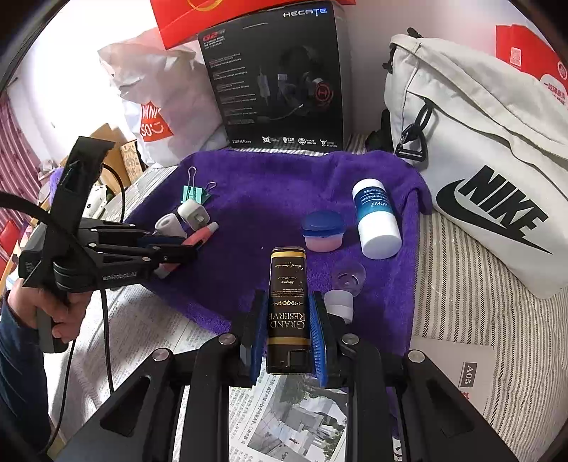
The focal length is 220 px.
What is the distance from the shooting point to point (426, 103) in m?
0.14

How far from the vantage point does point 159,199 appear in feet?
0.91

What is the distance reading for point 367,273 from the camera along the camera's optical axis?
7.06 inches

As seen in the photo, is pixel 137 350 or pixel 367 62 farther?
pixel 367 62

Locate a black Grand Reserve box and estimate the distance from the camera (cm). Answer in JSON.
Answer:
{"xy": [287, 306], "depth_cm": 11.5}

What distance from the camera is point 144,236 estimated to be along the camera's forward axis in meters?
0.19

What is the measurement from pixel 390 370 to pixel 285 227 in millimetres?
178

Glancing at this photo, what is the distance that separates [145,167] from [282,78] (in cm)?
66.7

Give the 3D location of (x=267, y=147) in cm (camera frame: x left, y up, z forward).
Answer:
(3.6, 16.1, 35.0)

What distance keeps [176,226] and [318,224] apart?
0.16 metres

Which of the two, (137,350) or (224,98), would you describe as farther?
(224,98)

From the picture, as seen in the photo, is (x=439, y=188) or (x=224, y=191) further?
(x=224, y=191)

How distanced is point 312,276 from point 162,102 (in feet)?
1.09

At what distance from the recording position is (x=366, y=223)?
17.3 centimetres

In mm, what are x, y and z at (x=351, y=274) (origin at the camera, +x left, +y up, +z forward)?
(-54, -28, 181)

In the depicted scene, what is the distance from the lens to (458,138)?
0.445 feet

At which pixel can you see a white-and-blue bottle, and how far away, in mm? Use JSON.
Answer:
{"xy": [375, 217], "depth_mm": 172}

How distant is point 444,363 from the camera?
116 millimetres

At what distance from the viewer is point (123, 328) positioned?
0.18 m
